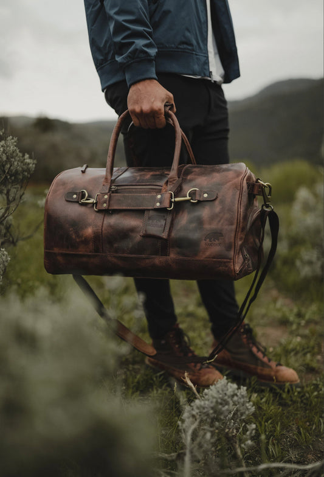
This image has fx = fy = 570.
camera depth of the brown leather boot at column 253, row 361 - 1.65m.
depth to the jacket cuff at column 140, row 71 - 1.35m.
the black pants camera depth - 1.49m.
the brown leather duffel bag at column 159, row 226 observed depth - 1.31m.
